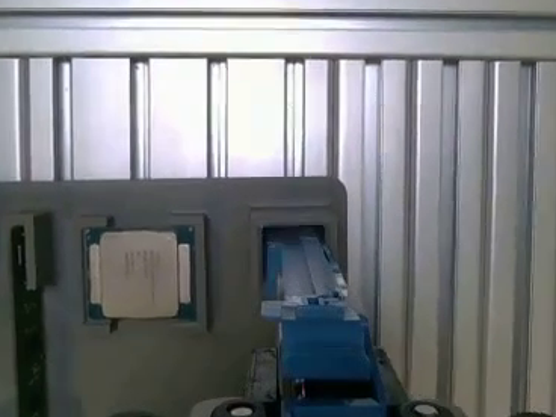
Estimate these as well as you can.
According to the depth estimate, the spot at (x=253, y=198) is 29.8 cm from the camera.
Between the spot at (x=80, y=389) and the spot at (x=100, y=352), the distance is 2.2 cm.
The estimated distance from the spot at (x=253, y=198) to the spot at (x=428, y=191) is 9.0 cm.
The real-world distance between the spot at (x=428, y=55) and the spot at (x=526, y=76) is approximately 5.3 cm.
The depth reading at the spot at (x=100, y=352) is 30.4 cm.
